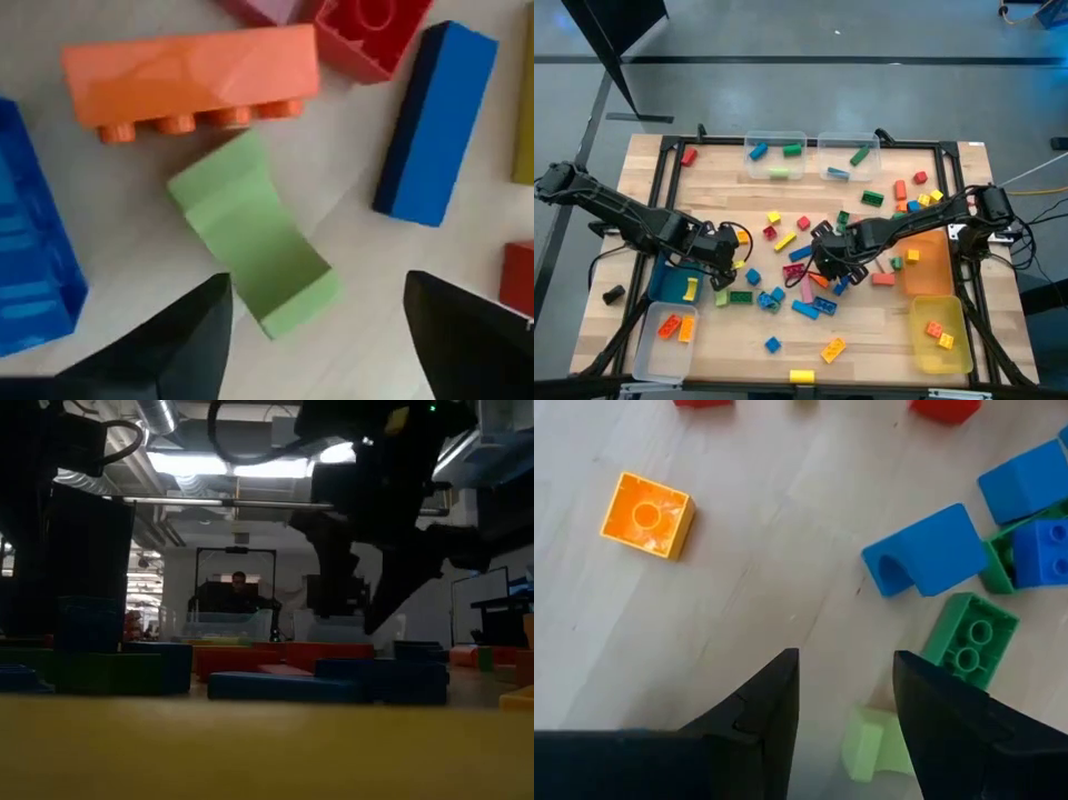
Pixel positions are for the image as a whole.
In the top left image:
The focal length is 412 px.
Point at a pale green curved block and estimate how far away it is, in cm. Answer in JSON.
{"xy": [251, 234], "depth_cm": 13.1}
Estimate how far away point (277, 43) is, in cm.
11.0
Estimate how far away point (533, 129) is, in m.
0.170
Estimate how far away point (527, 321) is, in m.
0.074
